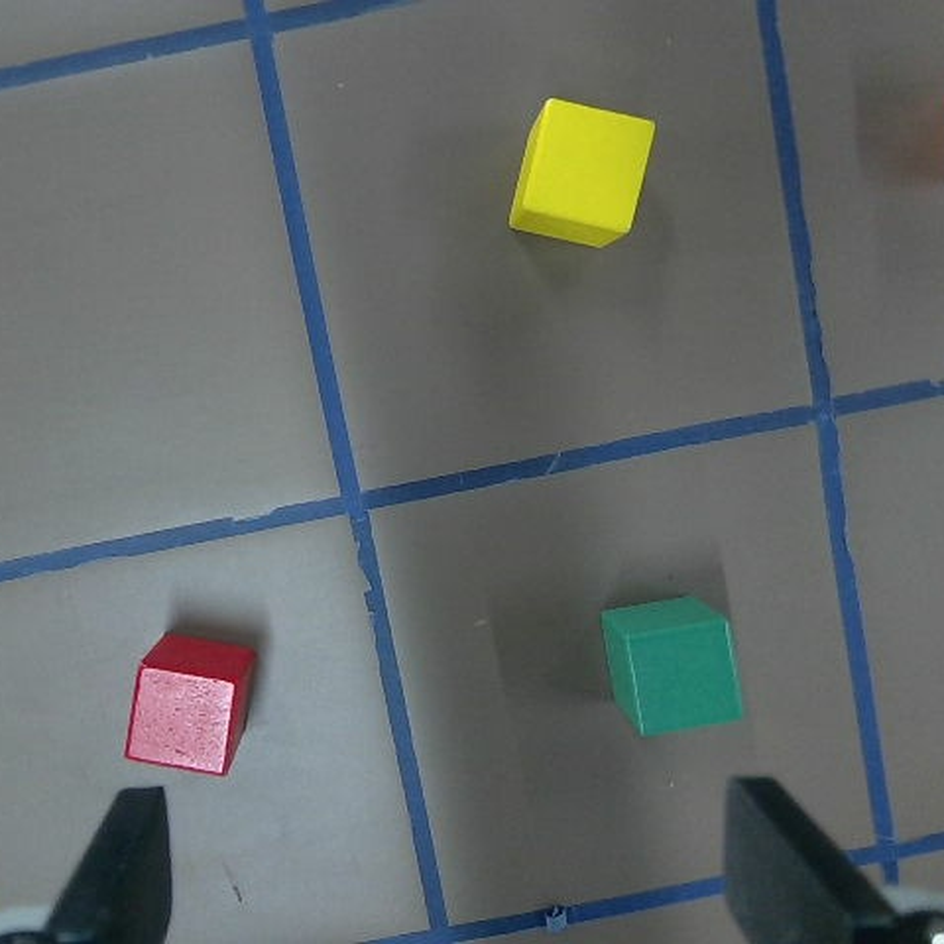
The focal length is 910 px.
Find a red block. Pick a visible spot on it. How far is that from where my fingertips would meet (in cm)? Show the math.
Where the fingertips would meet: at (439, 802), depth ≈ 16.0 cm
Red block: at (191, 699), depth ≈ 42.1 cm
Forward = object depth - fingertip depth = 42.1 - 16.0 = 26.1 cm
Right of the fingertips ≈ -9.4 cm
Down from the fingertips ≈ 4.6 cm
Straight-line distance = sqrt(forward^2 + right^2 + down^2) = sqrt(26.1^2 + (-9.4)^2 + 4.6^2) = 28.1 cm
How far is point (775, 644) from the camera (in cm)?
47.0
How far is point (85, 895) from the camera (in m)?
0.114
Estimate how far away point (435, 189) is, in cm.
45.0
